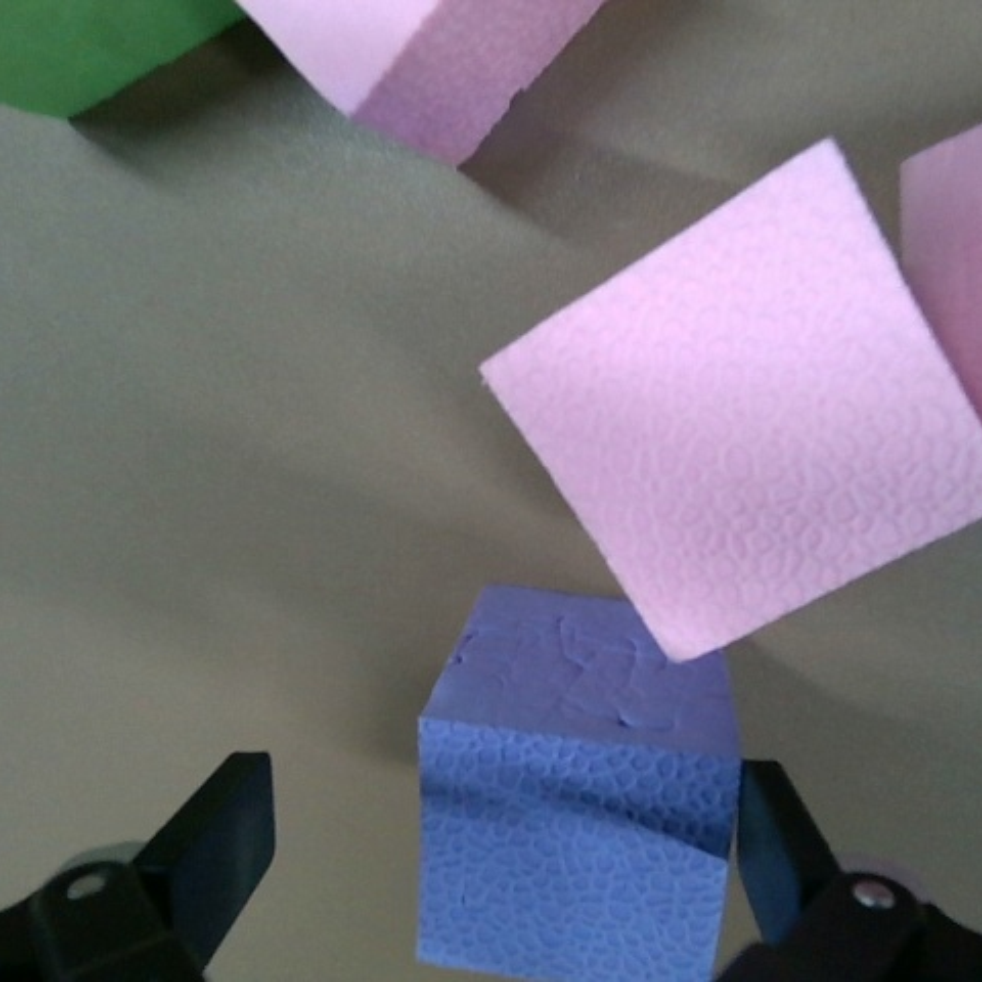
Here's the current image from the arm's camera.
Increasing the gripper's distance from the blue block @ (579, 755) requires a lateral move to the left.
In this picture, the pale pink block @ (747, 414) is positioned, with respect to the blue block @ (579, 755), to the right.
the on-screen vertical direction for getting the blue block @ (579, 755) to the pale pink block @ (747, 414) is up
